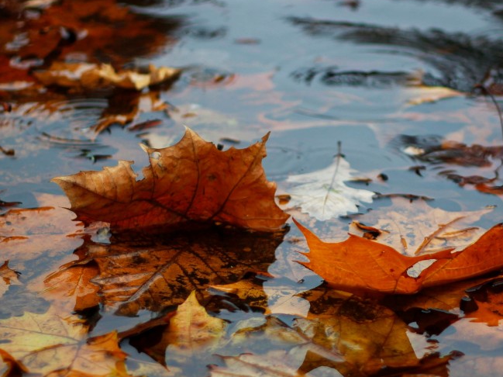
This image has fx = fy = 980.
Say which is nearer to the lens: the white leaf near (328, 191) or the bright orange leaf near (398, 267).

the bright orange leaf

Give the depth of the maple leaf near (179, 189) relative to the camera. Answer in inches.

22.2 in

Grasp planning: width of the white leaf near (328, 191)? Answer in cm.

5.3 cm

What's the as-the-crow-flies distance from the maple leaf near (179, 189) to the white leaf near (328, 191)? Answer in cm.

10.6 cm

